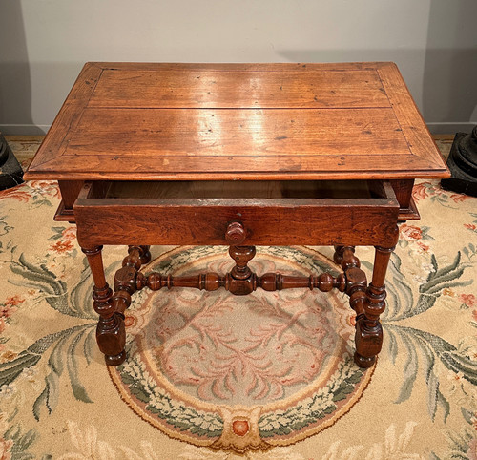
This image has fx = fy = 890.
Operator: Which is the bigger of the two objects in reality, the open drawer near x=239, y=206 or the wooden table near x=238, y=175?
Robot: wooden table
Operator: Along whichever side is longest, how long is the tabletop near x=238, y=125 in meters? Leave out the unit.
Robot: 0.96
